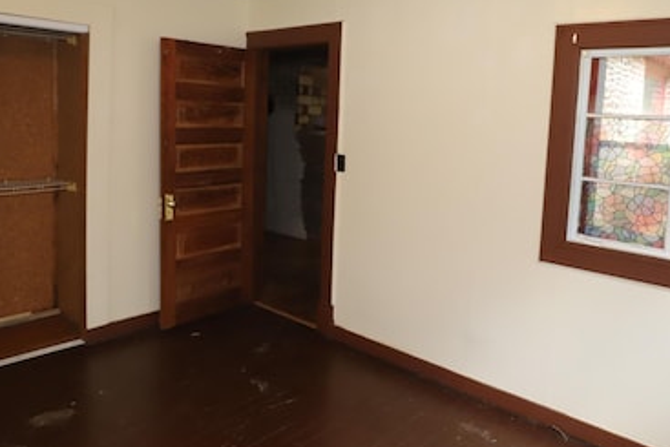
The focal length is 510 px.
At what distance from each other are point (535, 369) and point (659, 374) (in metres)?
0.58

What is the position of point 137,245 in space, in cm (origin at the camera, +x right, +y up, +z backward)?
(-139, -13, -371)

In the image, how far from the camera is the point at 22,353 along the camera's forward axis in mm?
3339

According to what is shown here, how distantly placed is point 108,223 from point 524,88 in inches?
110

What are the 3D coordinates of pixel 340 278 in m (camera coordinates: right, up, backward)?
(0.04, -0.36, -3.66)

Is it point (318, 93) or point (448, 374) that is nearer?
point (448, 374)

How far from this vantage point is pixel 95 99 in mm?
3286

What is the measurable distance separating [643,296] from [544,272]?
0.45 meters

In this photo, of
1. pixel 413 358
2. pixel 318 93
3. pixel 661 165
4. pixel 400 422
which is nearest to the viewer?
pixel 661 165

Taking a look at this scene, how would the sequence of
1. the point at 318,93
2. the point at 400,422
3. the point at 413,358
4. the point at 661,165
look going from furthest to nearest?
1. the point at 318,93
2. the point at 413,358
3. the point at 400,422
4. the point at 661,165

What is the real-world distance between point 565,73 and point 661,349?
1.36 meters

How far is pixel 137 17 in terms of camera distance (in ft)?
11.0

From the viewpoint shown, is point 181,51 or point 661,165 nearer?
point 661,165

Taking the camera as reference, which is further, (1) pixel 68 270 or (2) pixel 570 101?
(1) pixel 68 270

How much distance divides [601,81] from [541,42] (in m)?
0.35

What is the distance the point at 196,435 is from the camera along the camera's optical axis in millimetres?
2614

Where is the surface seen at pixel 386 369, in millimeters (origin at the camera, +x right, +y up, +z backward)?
(328, -896, -3333)

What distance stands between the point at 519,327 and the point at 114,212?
268cm

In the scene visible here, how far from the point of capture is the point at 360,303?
3.56 metres

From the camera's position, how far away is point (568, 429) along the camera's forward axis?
2691 mm

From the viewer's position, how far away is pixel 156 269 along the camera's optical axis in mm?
3836

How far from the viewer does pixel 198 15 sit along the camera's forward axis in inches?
144

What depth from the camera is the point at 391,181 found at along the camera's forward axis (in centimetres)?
325
